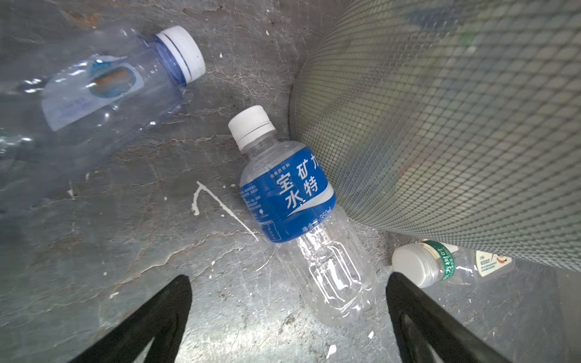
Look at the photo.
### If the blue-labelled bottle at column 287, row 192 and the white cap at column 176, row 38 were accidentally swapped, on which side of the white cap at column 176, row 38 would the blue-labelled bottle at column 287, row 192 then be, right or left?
left

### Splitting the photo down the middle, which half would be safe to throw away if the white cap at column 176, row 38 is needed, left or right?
right

